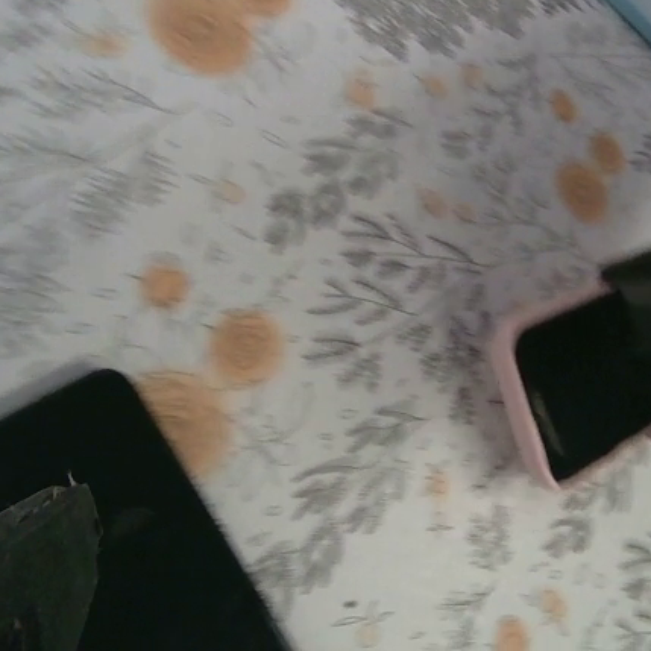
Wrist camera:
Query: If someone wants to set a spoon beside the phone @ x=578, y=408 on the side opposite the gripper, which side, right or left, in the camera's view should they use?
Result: Right
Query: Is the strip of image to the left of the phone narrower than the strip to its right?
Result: No
